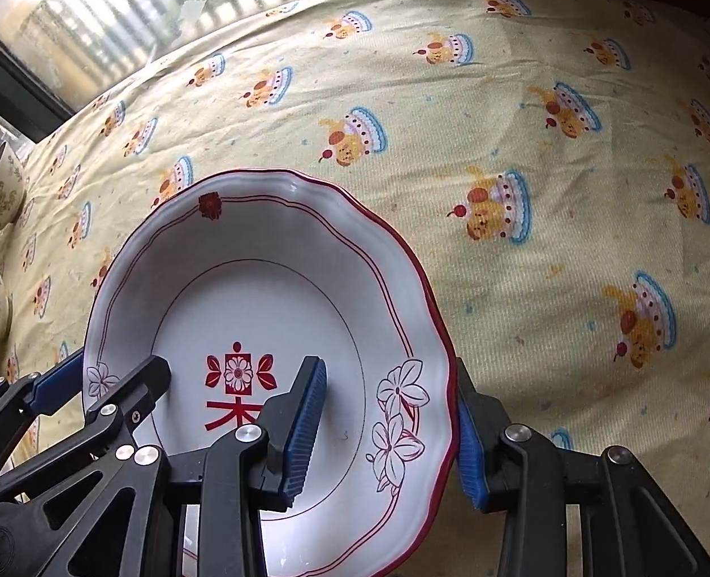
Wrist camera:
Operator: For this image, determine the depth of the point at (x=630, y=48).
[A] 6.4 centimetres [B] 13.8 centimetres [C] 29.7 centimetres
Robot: [B]
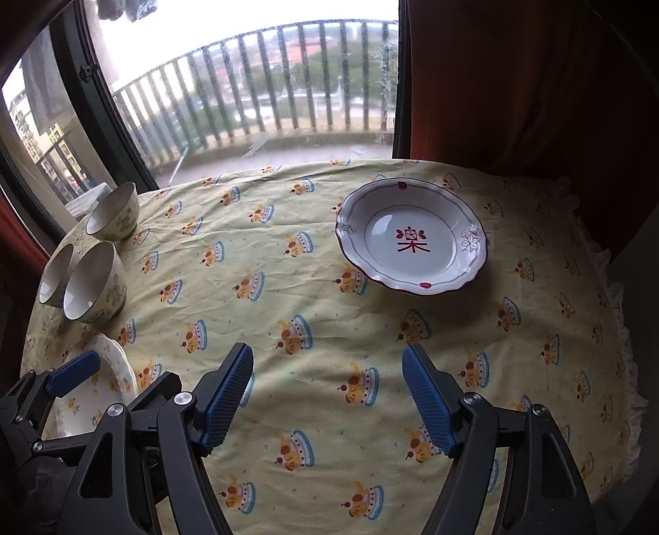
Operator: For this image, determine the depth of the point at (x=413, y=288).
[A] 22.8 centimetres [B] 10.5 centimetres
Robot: [A]
